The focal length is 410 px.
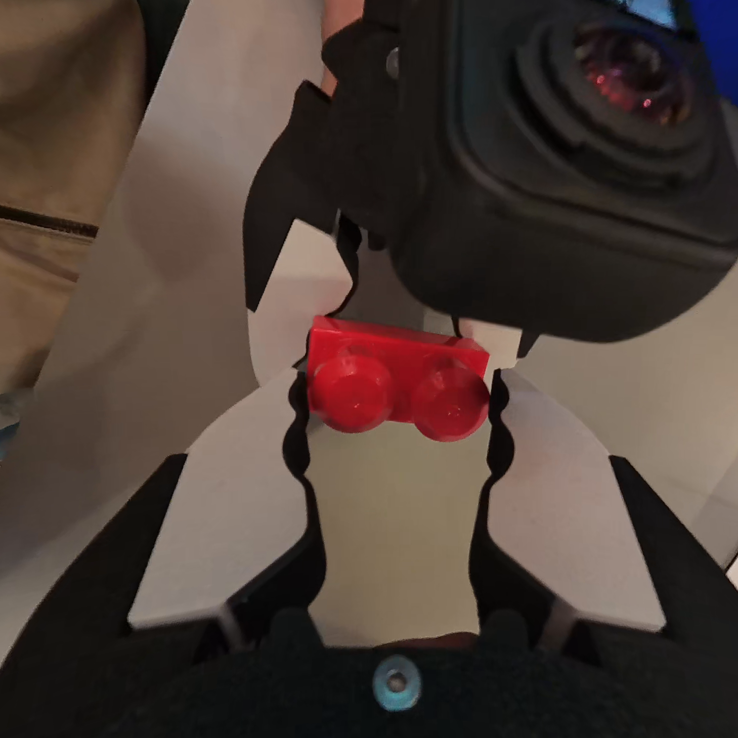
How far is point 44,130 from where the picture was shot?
289 millimetres

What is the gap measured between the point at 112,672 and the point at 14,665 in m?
0.013

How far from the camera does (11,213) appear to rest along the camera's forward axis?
278mm

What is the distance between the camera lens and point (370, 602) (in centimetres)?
29.5

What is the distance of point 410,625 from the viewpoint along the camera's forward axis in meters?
0.301

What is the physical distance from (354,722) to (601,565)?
4.5 centimetres

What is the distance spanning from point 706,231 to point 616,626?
0.054 metres

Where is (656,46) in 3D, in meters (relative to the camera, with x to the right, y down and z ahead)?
(0.033, -0.036, 0.047)

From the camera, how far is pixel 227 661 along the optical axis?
0.050m

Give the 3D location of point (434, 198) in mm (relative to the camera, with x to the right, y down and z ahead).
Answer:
(8, -18, 45)

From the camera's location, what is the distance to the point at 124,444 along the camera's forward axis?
261 mm

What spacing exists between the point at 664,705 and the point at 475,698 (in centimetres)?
2.4

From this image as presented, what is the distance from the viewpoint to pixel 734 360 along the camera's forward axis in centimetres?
29.2

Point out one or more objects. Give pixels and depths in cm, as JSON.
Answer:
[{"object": "white table", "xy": [626, 415], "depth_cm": 29.1}]

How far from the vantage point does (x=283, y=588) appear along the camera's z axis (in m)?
0.067
